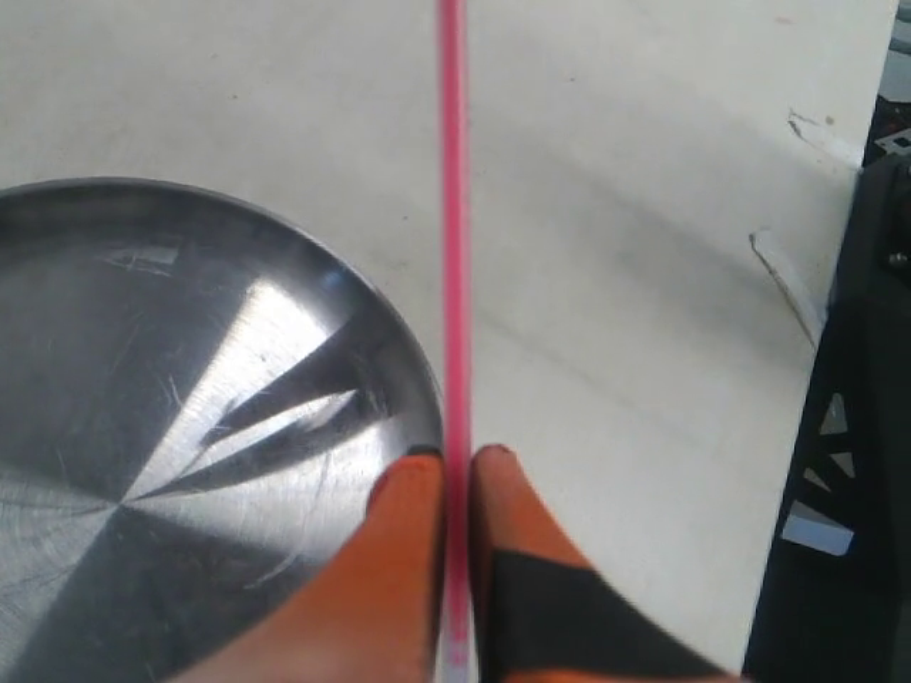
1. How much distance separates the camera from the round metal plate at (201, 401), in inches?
Around 11.1in
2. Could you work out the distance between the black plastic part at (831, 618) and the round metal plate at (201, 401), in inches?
Around 16.2in
